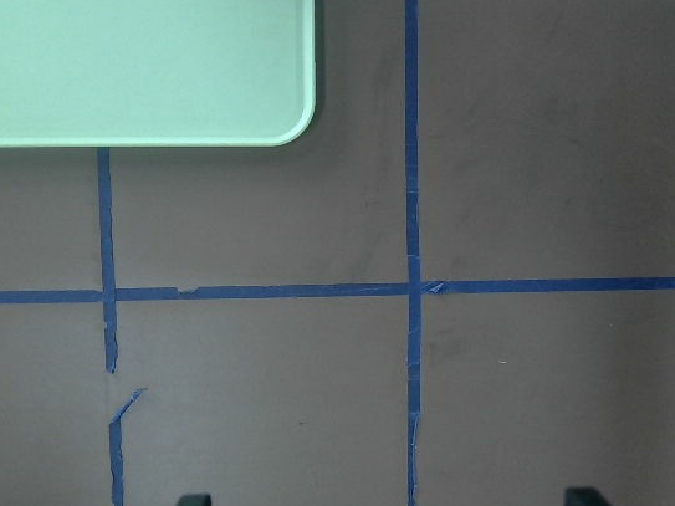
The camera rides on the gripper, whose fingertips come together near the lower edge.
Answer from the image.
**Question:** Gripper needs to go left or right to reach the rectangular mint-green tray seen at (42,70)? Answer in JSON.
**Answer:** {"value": "left"}

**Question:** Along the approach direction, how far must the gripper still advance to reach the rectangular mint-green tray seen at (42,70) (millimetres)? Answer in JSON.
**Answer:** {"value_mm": 300}

